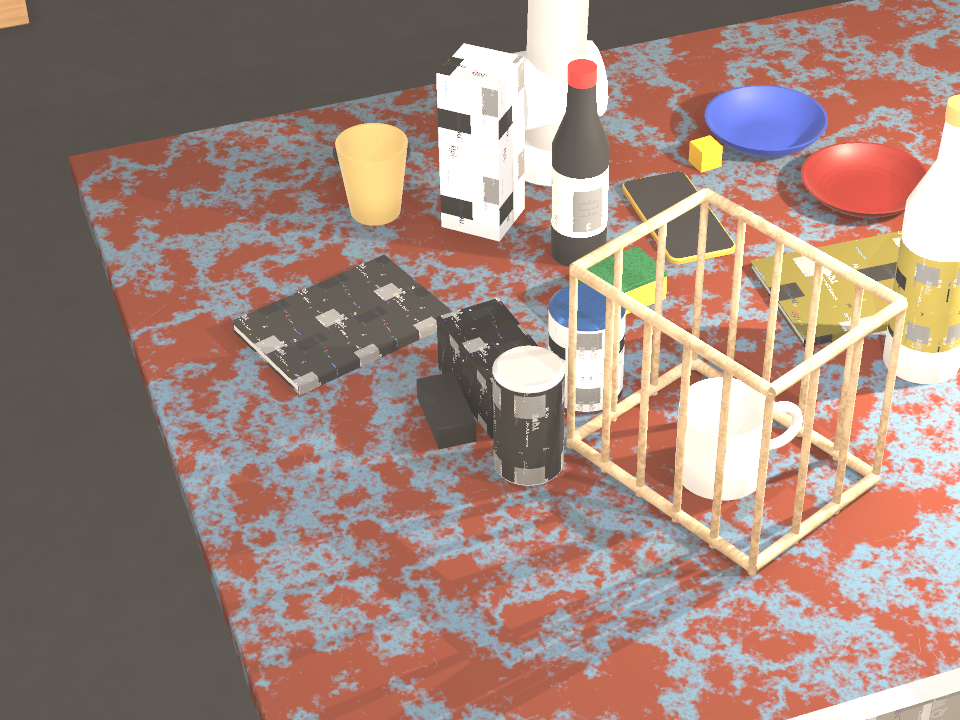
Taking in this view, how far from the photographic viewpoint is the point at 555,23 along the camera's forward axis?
6.774 feet

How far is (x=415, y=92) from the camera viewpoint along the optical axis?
234.6 centimetres

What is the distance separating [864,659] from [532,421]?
361 millimetres

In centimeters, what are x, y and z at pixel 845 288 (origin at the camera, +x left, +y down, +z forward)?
(-38.3, -7.5, 201.3)

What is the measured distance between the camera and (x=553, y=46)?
6.842 feet

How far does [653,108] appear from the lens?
90.93 inches

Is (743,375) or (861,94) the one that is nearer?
(743,375)

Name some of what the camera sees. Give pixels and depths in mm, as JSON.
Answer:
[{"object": "cup", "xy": [373, 171], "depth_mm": 2073}, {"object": "block", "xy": [446, 410], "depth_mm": 1849}]

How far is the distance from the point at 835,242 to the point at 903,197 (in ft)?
0.38

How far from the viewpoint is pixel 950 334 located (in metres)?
1.87

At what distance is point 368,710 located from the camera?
5.227 ft

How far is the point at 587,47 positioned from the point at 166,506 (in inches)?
41.27

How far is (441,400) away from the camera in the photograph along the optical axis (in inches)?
73.24

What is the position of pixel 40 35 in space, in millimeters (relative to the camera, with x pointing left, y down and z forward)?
(888, -655, 3882)

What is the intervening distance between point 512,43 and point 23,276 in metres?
1.13

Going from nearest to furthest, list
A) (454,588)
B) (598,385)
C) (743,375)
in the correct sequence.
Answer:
(743,375)
(454,588)
(598,385)

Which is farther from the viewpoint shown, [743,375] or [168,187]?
[168,187]

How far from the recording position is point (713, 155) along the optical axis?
2195 millimetres
